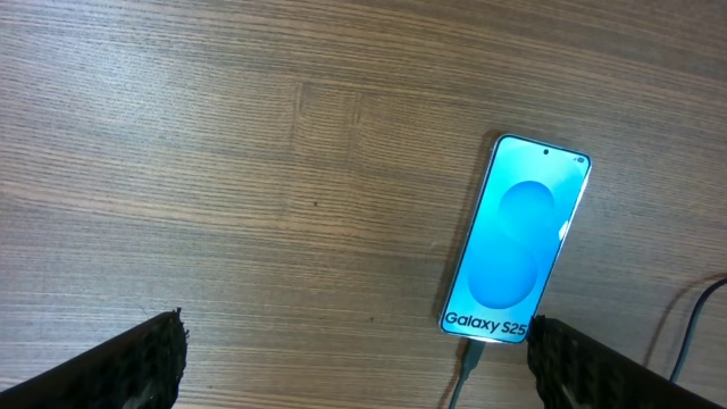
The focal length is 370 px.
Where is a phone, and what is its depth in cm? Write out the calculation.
Location: (536, 176)
Edge pixels: (485, 340), (546, 144)
Size in pixels = √((546 − 485)² + (340 − 144)²) = 205 px
Actual size ≈ 14.5 cm
Distance from the camera = focal length × actual size ÷ size in pixels = 370 × 14.5 ÷ 205 = 26.2 cm
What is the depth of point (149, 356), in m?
0.08
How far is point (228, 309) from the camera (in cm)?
25.0
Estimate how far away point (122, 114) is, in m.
0.22
